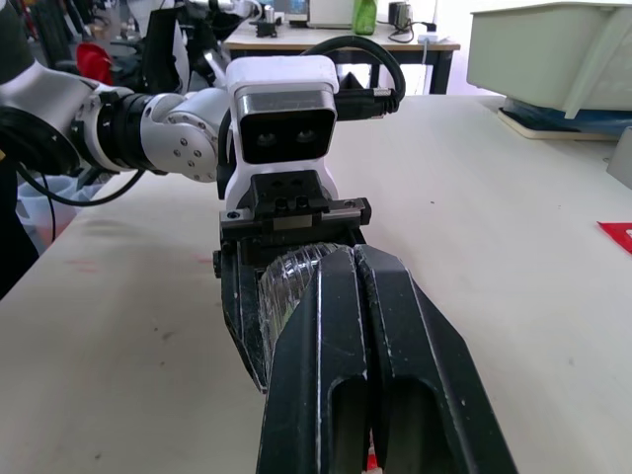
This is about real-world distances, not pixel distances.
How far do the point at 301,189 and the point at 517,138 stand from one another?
19.91 inches

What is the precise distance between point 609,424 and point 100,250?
360 millimetres

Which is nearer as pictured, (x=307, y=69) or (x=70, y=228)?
(x=307, y=69)

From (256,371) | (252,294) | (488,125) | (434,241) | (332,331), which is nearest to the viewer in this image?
(332,331)

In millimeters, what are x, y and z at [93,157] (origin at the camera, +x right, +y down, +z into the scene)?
(-181, -63, 310)

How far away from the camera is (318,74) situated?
161 millimetres

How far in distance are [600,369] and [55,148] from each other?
1.333ft

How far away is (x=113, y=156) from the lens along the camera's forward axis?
11.98 inches

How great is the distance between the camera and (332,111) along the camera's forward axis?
0.164m

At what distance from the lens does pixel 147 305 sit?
263 mm

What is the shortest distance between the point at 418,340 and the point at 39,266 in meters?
0.330

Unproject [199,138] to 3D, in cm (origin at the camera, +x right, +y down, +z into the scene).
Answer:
(-8.2, -6.8, 26.9)

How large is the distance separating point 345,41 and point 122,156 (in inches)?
7.87

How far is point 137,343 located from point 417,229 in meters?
0.241

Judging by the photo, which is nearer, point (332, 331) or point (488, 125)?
point (332, 331)

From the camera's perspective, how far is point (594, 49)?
1.433 feet

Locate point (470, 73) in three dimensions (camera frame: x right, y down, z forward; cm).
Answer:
(28.0, -29.6, 70.3)

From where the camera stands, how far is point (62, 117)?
298mm

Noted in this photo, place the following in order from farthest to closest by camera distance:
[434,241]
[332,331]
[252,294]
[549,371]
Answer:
[434,241]
[549,371]
[252,294]
[332,331]

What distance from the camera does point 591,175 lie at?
0.463 m

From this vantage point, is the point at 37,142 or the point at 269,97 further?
the point at 37,142

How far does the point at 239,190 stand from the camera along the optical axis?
0.679 feet

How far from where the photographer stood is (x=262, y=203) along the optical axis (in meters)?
0.184
